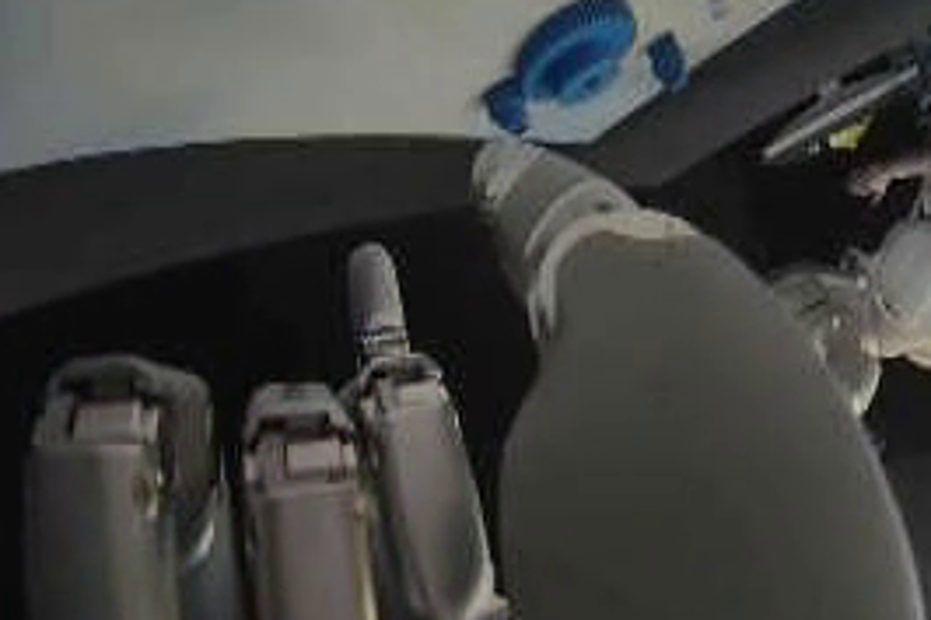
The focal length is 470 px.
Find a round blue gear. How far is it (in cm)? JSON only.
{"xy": [572, 57], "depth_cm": 20.0}
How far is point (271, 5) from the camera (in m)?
0.114
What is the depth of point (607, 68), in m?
0.213
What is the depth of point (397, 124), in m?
0.221
